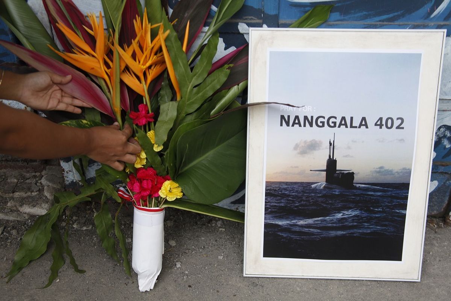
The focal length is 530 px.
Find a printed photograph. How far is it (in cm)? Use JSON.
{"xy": [340, 154], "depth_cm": 105.2}
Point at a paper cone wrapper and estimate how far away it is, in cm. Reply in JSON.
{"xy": [148, 245], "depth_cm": 104.5}
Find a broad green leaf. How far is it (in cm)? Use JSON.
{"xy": [212, 158], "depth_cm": 107.2}
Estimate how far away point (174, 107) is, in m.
1.009
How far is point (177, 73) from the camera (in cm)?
102.2
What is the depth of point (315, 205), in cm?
107.9
